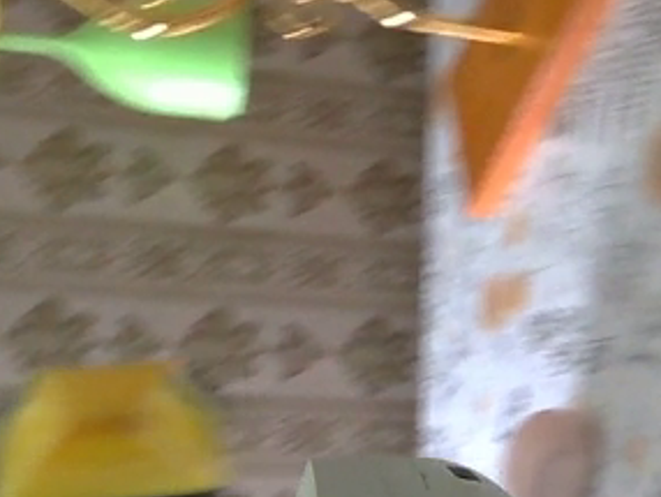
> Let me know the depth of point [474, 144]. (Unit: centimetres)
About 58.5 centimetres
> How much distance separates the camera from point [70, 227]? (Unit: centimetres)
About 76.3 centimetres
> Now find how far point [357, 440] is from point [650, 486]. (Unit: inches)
About 16.7 inches
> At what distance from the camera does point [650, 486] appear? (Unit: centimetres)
About 38.4 centimetres
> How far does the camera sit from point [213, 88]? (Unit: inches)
About 23.7 inches
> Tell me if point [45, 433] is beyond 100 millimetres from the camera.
Yes
